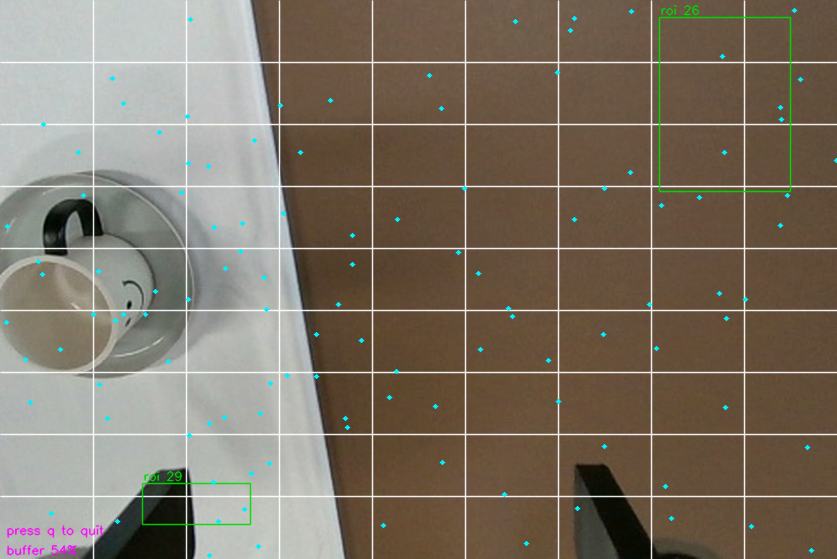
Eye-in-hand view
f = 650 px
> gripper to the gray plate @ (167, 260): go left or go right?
Left.
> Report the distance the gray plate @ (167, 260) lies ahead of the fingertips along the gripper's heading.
395 millimeters.
